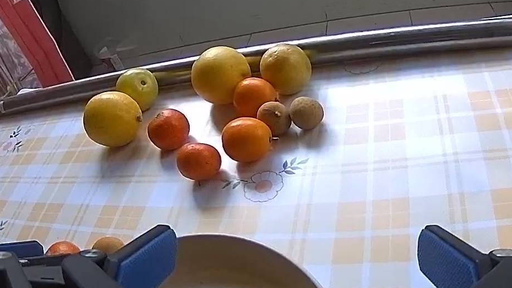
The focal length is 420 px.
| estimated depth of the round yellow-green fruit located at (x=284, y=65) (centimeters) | 36.4 |
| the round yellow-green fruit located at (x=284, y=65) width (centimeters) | 4.7 |
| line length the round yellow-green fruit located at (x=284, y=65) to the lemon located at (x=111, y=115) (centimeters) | 17.3 |
